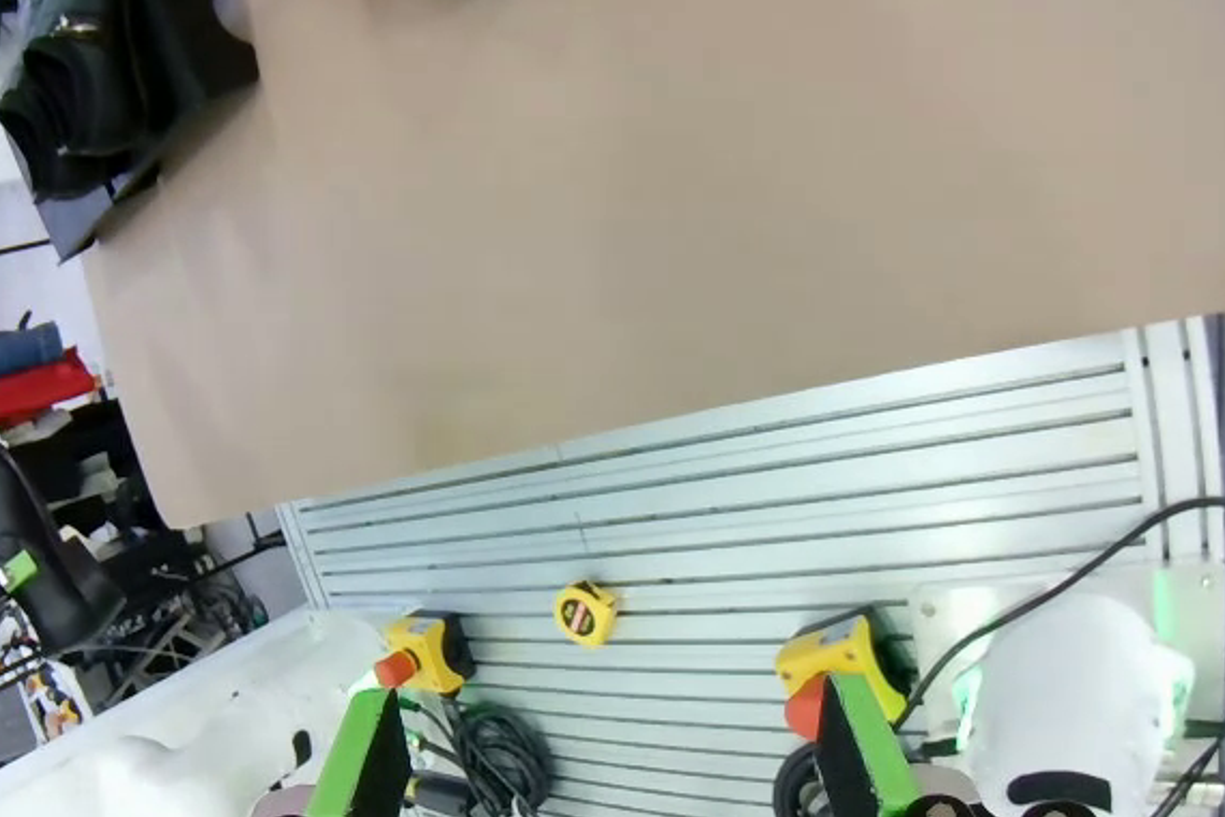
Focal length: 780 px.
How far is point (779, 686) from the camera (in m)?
0.654
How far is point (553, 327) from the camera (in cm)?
48.8
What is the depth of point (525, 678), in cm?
83.5
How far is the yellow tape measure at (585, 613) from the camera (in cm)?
74.3
